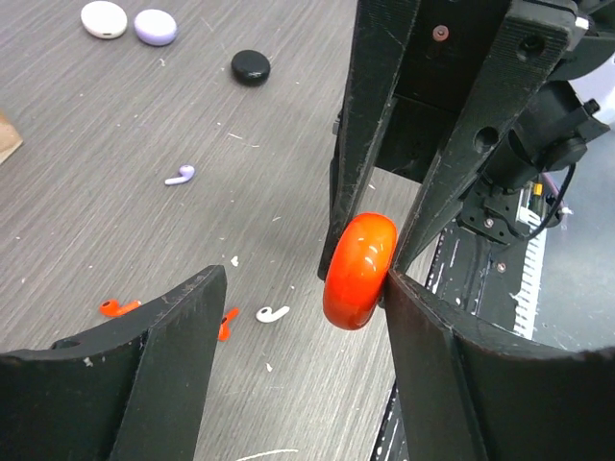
Work out how far the spot at pixel [450, 118] is from the camera's viewpoint.
=> 0.170 metres
Work out how far the spot at pixel [141, 166] is from the camera's viewpoint.
=> 0.396 metres
Work out how far the spot at pixel [521, 422] is from the camera's viewpoint.
=> 0.059 metres
Work out how far the spot at pixel [277, 394] is from the camera's viewpoint.
=> 0.334 metres
